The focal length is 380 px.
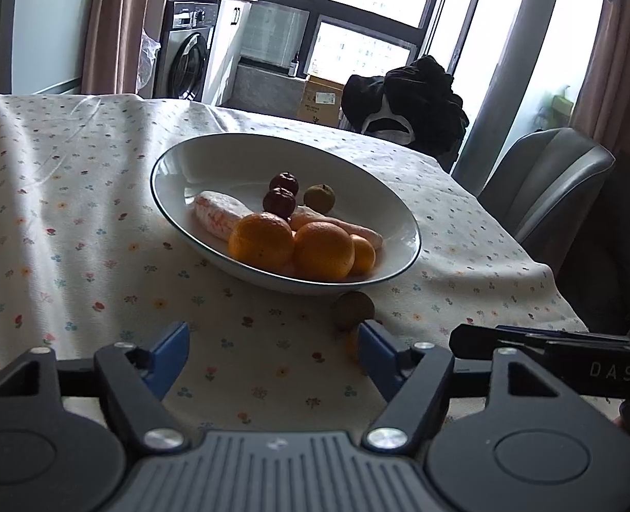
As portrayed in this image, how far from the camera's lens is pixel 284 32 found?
2.495 m

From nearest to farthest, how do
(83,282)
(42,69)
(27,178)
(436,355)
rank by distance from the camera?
(436,355)
(83,282)
(27,178)
(42,69)

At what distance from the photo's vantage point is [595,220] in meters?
1.077

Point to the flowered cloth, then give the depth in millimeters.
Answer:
(22, 222), 195 millimeters

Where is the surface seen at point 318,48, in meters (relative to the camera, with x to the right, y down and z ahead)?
(0.056, -1.546, 2.558)

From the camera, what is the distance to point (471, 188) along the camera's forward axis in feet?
4.348

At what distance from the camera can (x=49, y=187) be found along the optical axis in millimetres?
249

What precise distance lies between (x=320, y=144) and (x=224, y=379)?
37.9cm

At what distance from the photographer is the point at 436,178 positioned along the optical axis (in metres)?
0.521

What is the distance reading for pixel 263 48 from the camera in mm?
2576

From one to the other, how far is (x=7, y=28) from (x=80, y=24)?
306 mm

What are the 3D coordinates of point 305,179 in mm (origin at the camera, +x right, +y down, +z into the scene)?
(-8, -71, 350)

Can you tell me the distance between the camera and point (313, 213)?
28.7cm

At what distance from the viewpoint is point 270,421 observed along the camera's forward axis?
0.562ft

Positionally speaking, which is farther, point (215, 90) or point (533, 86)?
point (215, 90)

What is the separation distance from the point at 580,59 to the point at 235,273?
138.5cm

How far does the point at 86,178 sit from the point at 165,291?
14.8cm

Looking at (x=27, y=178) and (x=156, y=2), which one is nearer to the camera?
(x=27, y=178)
